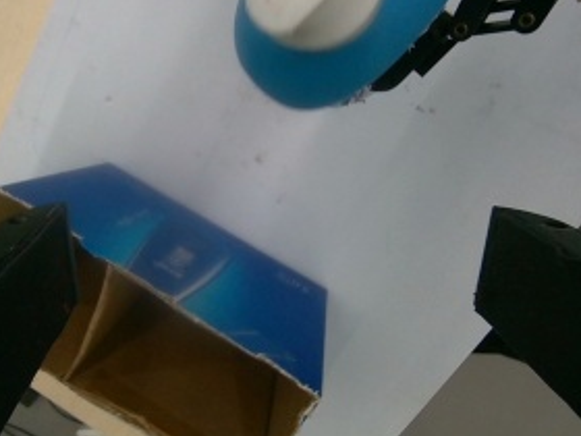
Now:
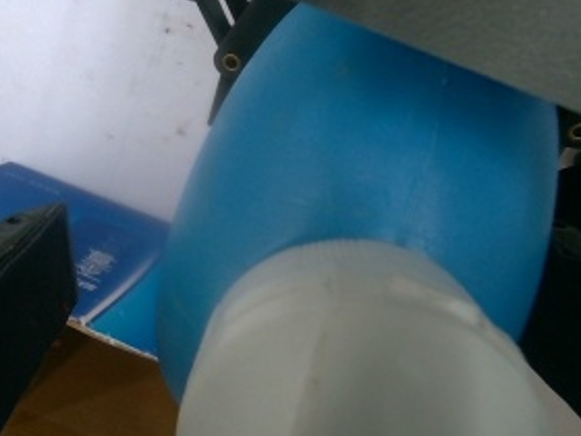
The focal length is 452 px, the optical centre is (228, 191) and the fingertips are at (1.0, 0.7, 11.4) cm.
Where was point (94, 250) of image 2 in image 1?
[179, 247]
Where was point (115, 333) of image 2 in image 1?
[199, 313]
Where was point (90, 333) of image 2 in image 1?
[179, 310]
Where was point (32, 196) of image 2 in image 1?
[127, 195]
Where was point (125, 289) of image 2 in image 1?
[205, 282]
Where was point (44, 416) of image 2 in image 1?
[119, 377]
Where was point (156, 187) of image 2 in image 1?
[233, 206]
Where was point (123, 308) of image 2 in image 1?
[203, 296]
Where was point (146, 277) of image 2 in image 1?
[221, 274]
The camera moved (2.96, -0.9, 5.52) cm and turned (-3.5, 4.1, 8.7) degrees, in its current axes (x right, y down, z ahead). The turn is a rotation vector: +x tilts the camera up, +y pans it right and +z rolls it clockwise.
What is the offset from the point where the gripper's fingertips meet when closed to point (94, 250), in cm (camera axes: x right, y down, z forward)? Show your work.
Match in image 1: (179, 247)
Lens distortion: small
Corrected for the turn = (179, 247) rotated by (3.5, -4.1, -8.7) degrees = (154, 229)
Disparity in x = 154 - 94 = 60 px
Pixels from centre = 154 - 228 = -74 px
Depth = (focal length * move right - pixels from centre * move ahead) / disparity = (452 * 2.96 - (-74) * 5.52) / 60 = (1337.92 - (-408.48)) / 60 = 1746.4 / 60 = 29.1 cm
Right of the camera = (x - centre x) * depth / focal length = (94 - 228) * 29.1 / 452 = -8.6 cm
Down from the camera = (y - centre y) * depth / focal length = (250 - 191) * 29.1 / 452 = 3.8 cm
Offset = (right, down, depth) - fingertips = (-8.6, 3.8, 29.1) - (1.0, 0.7, 11.4) = (-9.6, 3.1, 17.7) cm
Between the fingers? no
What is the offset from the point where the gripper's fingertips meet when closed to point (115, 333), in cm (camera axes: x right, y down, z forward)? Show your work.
Match in image 1: (199, 313)
Lens distortion: small
Corrected for the turn = (199, 313) rotated by (3.5, -4.1, -8.7) degrees = (184, 290)
Disparity in x = 184 - 115 = 69 px
Pixels from centre = 184 - 228 = -44 px
Depth = (focal length * move right - pixels from centre * move ahead) / disparity = (452 * 2.96 - (-44) * 5.52) / 69 = (1337.92 - (-242.88)) / 69 = 1580.8 / 69 = 22.9 cm
Right of the camera = (x - centre x) * depth / focal length = (115 - 228) * 22.9 / 452 = -5.7 cm
Down from the camera = (y - centre y) * depth / focal length = (333 - 191) * 22.9 / 452 = 7.2 cm
Offset = (right, down, depth) - fingertips = (-5.7, 7.2, 22.9) - (1.0, 0.7, 11.4) = (-6.7, 6.5, 11.5) cm
Between the fingers? no
